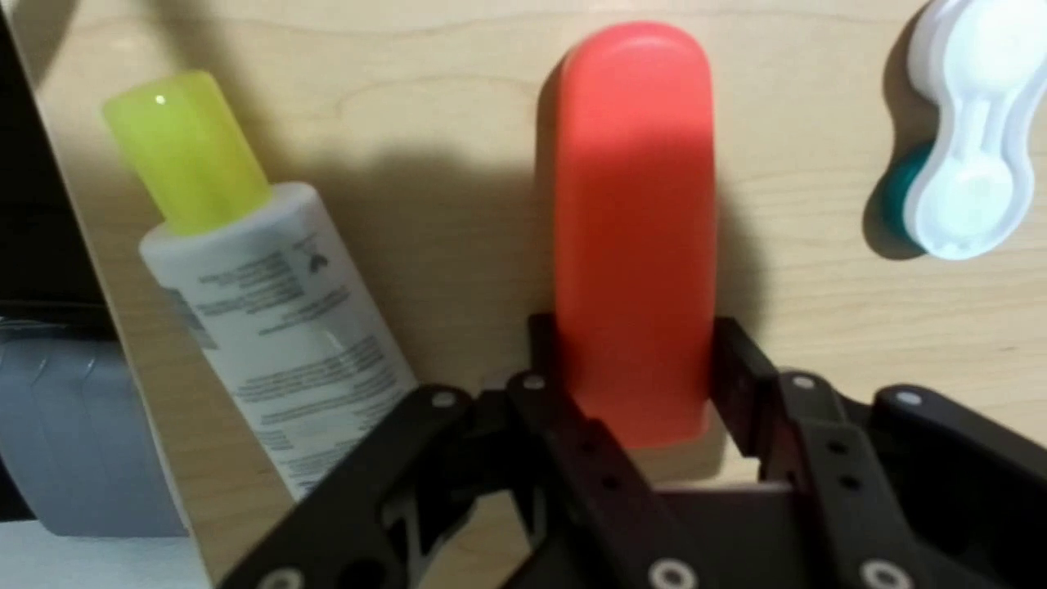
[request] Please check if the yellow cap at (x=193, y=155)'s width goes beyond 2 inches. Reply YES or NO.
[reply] NO
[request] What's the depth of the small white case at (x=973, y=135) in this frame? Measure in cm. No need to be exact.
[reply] 14 centimeters
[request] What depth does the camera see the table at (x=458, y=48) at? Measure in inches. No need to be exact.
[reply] 5 inches
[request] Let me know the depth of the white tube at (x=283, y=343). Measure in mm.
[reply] 139 millimeters
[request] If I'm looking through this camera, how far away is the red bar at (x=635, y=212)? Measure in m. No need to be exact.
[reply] 0.14 meters
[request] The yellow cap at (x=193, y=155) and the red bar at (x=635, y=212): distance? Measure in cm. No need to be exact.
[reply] 10 centimeters
